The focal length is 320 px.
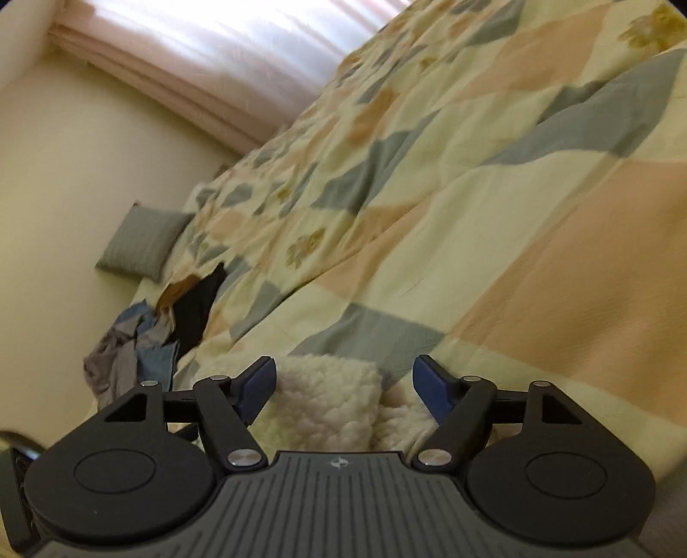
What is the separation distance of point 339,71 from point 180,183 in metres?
1.254

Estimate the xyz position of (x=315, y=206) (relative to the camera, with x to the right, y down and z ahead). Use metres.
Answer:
(-0.037, -0.118, 0.432)

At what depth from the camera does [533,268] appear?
0.418 ft

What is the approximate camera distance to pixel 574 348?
100 mm

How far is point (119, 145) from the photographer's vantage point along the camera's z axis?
1482 mm

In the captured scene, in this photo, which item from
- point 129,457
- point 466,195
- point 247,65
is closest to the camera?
point 129,457

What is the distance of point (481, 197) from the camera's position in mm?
190

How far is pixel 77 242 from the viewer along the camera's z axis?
1.235m

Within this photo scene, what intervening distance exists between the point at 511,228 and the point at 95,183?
2.008 m

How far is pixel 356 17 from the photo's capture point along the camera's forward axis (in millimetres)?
1184

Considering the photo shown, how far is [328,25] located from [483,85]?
153.9 cm

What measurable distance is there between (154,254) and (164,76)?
1.267m

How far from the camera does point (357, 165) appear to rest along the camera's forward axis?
41.1 centimetres

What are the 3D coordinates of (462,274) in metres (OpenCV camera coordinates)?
(0.066, -0.010, 0.170)

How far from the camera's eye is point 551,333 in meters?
0.110

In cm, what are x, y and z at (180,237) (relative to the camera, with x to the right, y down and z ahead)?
(-79.5, -27.2, 143.0)

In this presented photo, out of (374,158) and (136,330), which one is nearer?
(374,158)

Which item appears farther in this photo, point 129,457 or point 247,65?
point 247,65

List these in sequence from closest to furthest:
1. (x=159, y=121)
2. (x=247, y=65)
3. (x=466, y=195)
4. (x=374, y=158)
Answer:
(x=466, y=195)
(x=374, y=158)
(x=247, y=65)
(x=159, y=121)

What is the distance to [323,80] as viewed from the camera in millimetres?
1539

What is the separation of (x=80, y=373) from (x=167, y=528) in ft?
5.328

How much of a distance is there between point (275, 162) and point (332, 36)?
3.207 ft

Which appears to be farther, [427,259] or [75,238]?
[75,238]
